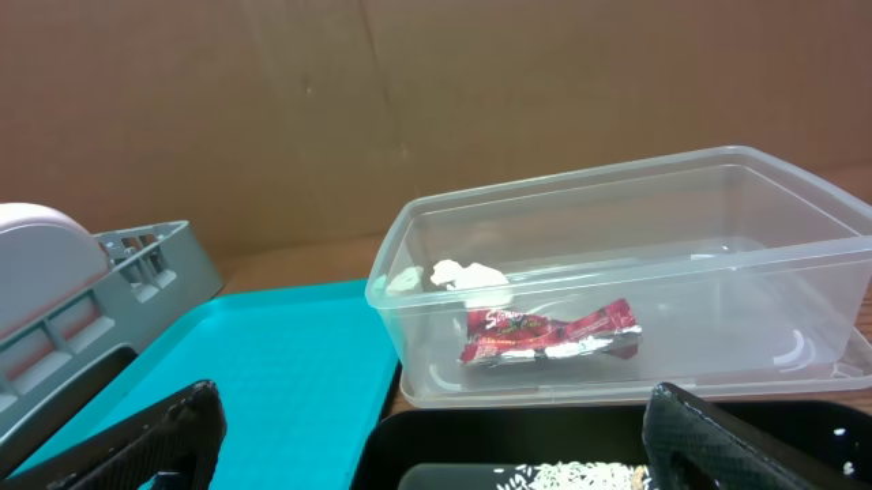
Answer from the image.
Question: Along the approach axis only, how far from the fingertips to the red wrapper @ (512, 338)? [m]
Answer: 0.19 m

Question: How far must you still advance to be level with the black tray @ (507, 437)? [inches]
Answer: 5 in

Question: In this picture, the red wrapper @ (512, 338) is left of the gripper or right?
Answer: Right

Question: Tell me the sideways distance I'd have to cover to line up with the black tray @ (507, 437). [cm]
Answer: 5 cm to the right

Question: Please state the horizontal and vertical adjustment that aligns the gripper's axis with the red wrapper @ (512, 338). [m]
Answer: 0.06 m to the right; 0.12 m down

